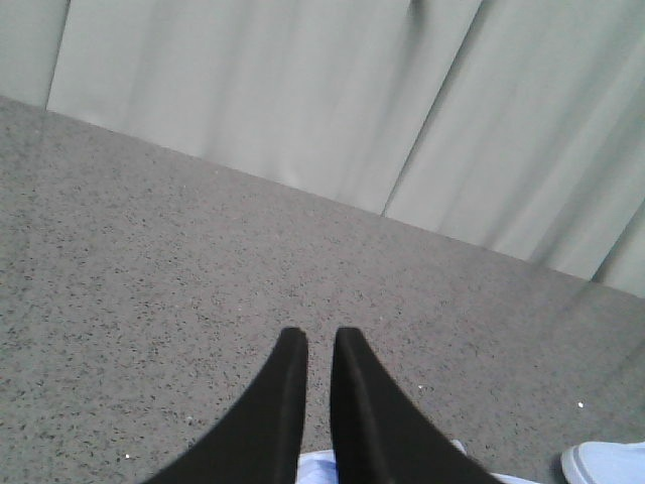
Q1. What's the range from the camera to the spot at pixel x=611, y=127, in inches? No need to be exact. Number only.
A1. 27

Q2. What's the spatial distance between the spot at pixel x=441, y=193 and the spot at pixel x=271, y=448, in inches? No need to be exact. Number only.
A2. 26

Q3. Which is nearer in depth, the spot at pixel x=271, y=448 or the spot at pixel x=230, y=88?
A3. spot at pixel x=271, y=448

